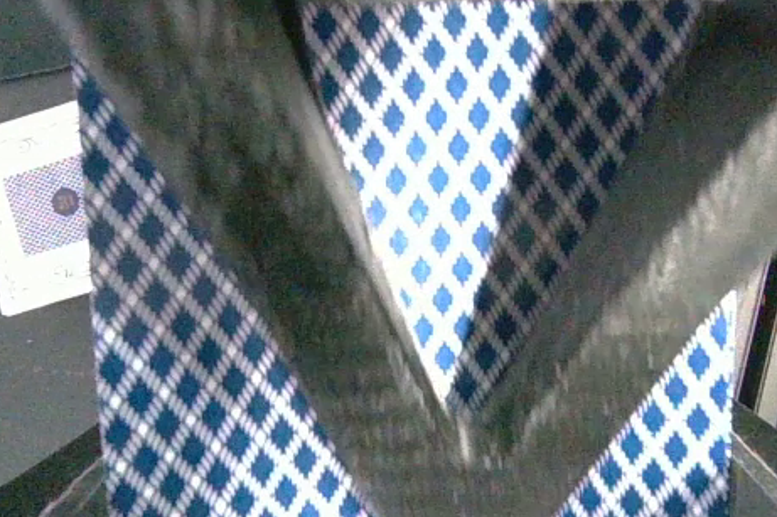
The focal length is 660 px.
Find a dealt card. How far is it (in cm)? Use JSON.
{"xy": [19, 162], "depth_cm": 22.5}
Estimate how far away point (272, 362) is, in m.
0.063
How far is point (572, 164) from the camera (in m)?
0.065
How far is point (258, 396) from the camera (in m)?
0.063
